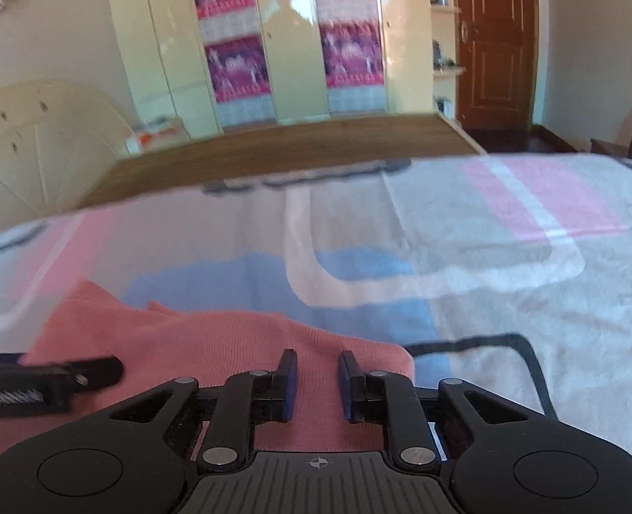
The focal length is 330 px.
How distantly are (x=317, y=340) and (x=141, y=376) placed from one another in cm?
10.0

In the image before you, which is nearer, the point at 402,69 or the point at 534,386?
the point at 534,386

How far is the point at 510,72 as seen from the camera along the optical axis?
7.503 ft

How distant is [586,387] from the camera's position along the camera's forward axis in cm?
13.7

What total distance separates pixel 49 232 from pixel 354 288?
469mm

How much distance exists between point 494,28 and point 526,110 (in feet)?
2.86

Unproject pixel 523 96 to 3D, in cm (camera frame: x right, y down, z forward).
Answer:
(191.7, -152.2, 242.0)

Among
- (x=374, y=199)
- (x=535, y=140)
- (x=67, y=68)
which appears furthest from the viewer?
(x=535, y=140)

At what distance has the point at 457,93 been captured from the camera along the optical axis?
2441mm

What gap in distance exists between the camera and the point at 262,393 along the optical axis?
91 mm

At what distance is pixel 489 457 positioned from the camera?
4.9 centimetres

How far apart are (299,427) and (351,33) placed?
89.78 inches

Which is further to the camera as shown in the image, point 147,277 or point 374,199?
point 374,199

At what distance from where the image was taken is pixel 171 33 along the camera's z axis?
5.656ft

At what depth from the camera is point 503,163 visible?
0.34m

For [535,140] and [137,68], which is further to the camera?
[535,140]

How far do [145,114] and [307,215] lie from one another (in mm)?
2376

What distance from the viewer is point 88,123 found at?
147.2 centimetres

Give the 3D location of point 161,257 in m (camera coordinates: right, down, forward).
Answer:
(-0.145, -0.001, 0.292)

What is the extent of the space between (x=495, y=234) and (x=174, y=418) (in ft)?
0.87

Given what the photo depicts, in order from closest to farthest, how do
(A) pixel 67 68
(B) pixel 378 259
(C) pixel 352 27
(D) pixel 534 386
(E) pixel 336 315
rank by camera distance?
1. (D) pixel 534 386
2. (E) pixel 336 315
3. (B) pixel 378 259
4. (A) pixel 67 68
5. (C) pixel 352 27

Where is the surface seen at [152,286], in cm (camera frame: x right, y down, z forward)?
(-13.9, 2.4, 26.2)

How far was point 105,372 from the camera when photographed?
0.15 meters
